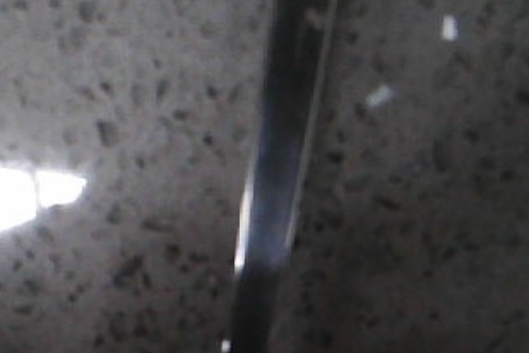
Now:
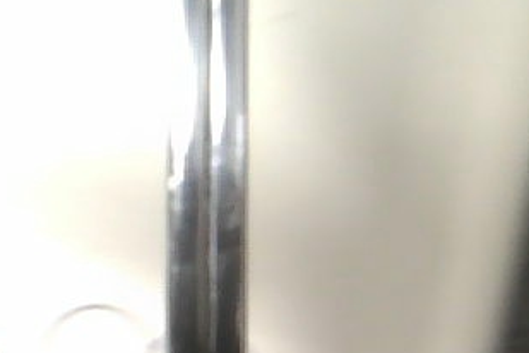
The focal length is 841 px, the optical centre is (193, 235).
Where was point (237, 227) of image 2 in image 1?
moved
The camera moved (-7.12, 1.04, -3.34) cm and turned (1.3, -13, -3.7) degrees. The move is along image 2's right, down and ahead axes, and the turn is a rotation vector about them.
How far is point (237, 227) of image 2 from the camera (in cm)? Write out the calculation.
In image 1: it moved, so can't triangulate
Estimated depth ~ 10.5 cm
